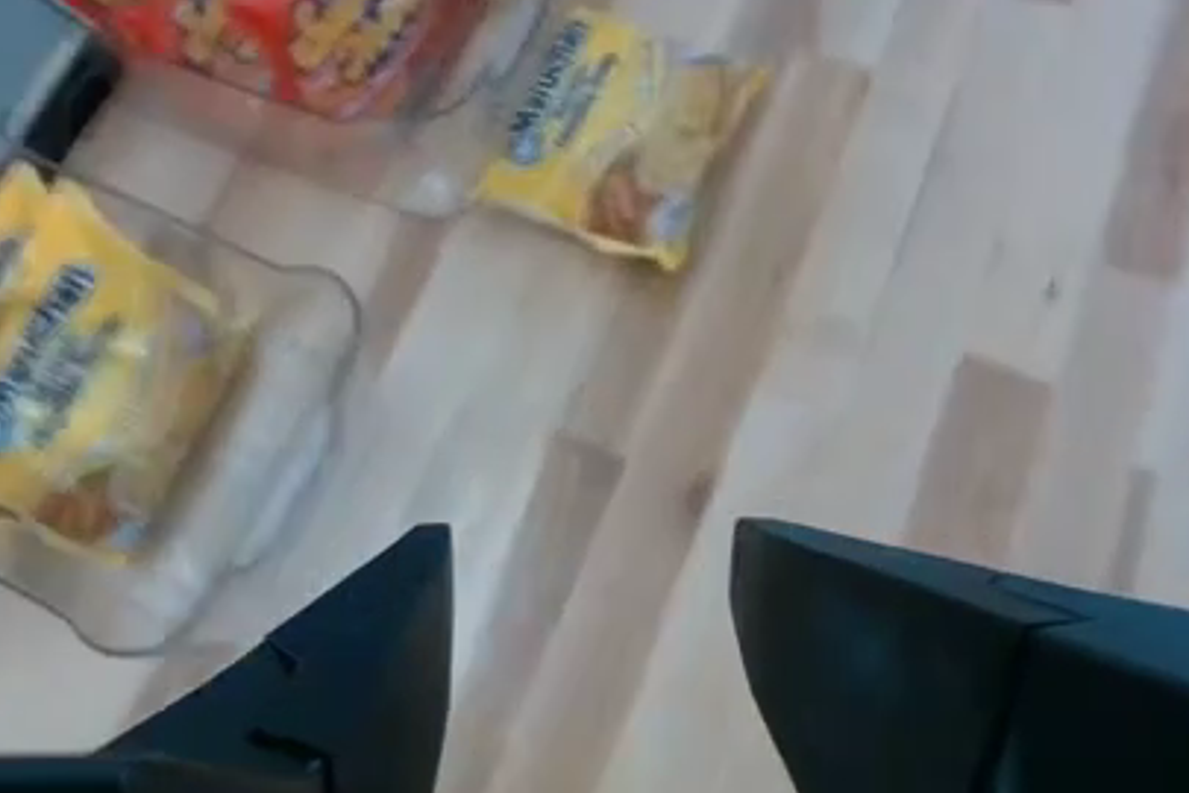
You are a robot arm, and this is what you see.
The yellow packet seen at x=632, y=110 measures 9.9 centimeters across.
The yellow packet seen at x=632, y=110 appears at a camera distance of 47.9 centimeters.
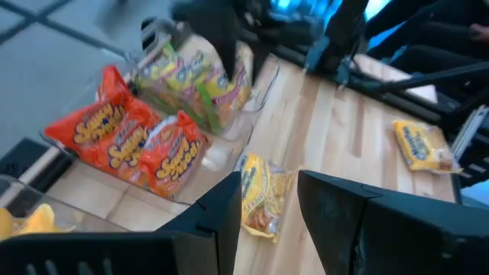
The red-orange packet seen at x=176, y=143 measures 11.0 centimeters across.
The orange packet seen at x=114, y=156 appears at a camera distance of 35.0 centimeters.
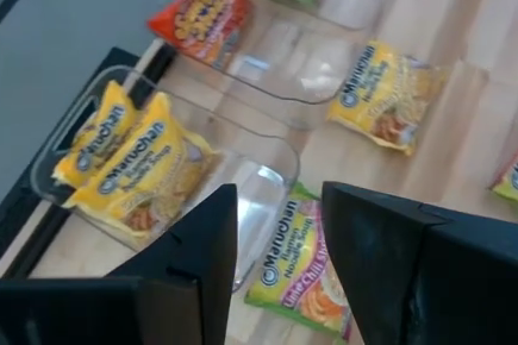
The yellow Maruchan packet seen at x=394, y=83 measures 10.1 centimeters across.
The yellow Maruchan packet seen at x=394, y=83 appears at a camera distance of 47.7 centimeters.
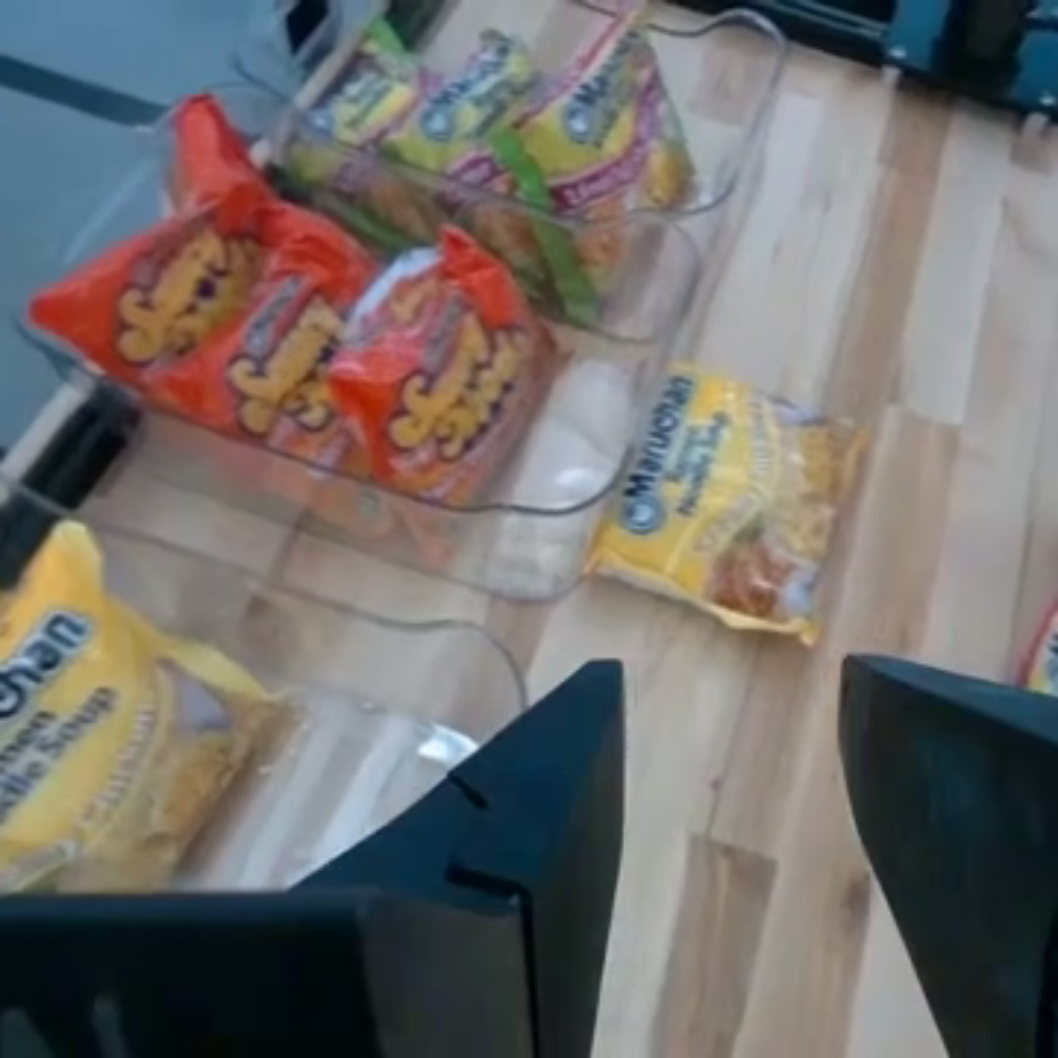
The yellow packet seen at x=715, y=533 appears at a camera distance of 44.2 centimeters.
